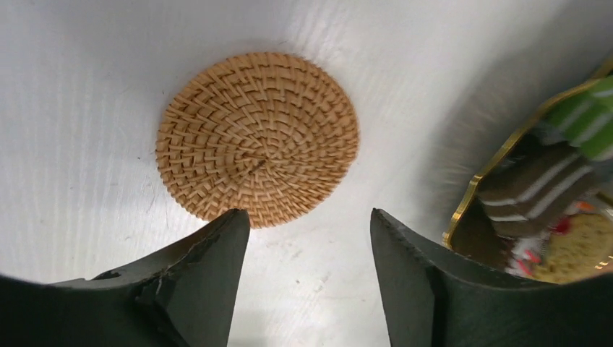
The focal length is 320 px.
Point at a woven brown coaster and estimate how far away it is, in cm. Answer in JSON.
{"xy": [258, 134], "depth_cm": 14.9}
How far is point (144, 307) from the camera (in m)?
0.061
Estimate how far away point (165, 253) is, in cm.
9.0
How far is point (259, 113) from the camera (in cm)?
14.3
